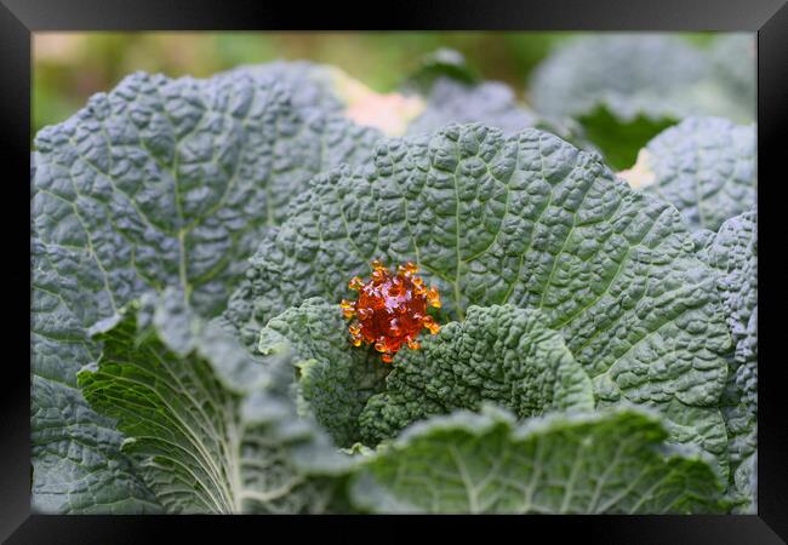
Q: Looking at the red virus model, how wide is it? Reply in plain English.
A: It's about 3.7 cm across.
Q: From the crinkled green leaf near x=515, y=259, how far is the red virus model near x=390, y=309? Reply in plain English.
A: It's about 5.4 cm.
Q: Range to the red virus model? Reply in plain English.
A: I'd estimate 50.0 cm.
